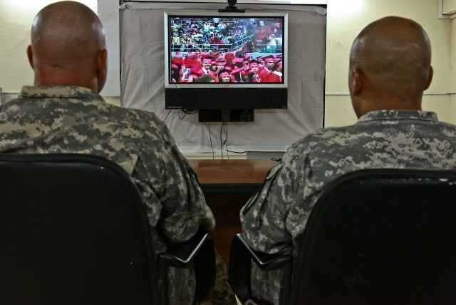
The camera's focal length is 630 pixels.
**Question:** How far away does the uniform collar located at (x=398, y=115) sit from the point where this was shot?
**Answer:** About 1290 millimetres

